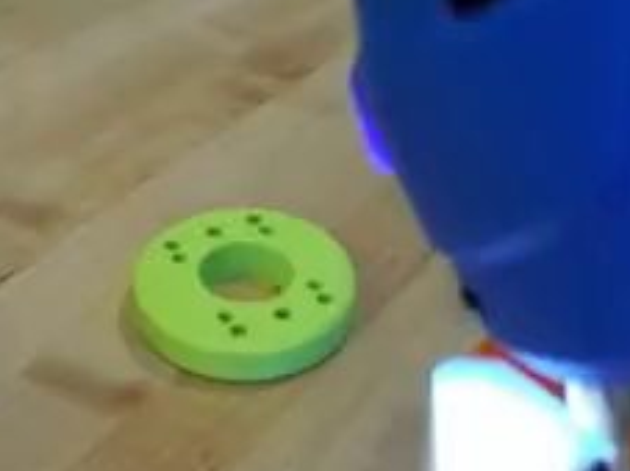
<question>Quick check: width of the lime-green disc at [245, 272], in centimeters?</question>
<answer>~9 centimeters</answer>
